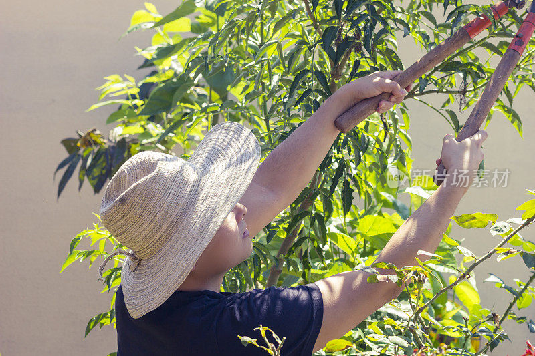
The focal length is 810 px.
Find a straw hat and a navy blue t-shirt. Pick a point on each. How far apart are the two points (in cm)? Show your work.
Straw hat: pixel (174, 210), depth ≈ 148.0 cm
Navy blue t-shirt: pixel (223, 323), depth ≈ 143.3 cm
Offset in the image plane ≈ 22.0 cm
Depth offset = 148.0 - 143.3 = 4.7 cm
Distance = sqrt(offset in the image plane^2 + depth offset^2) = sqrt(22.0^2 + 4.7^2) = 22.5 cm
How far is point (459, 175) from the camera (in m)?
1.446
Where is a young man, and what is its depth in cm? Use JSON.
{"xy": [225, 224], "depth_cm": 153.5}
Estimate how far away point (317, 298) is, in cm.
143.0
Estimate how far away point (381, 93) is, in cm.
161.4
